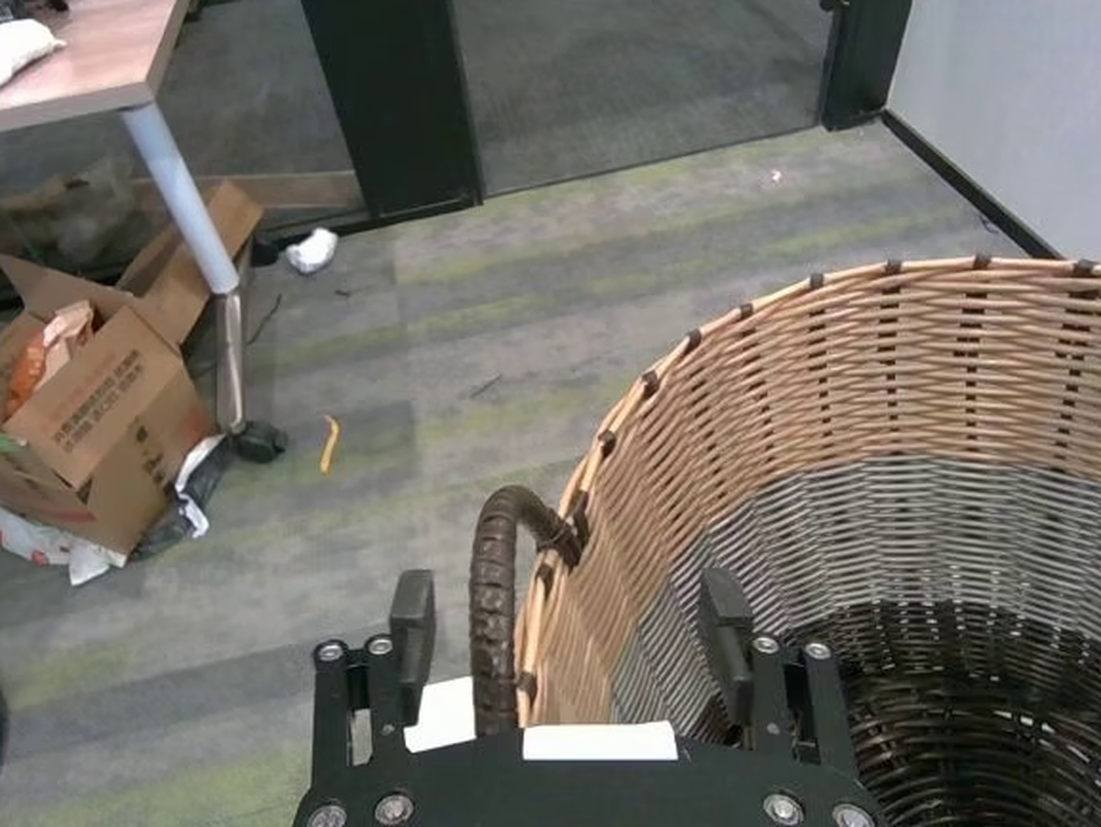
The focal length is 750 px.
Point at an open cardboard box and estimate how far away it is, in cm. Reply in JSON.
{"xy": [82, 391], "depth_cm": 112.3}
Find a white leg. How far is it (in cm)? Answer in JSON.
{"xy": [189, 237], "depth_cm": 136.5}
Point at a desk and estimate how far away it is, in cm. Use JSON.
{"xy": [120, 31], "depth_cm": 94.5}
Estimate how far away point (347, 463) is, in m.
1.365
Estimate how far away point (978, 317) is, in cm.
34.7
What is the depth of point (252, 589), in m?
1.216
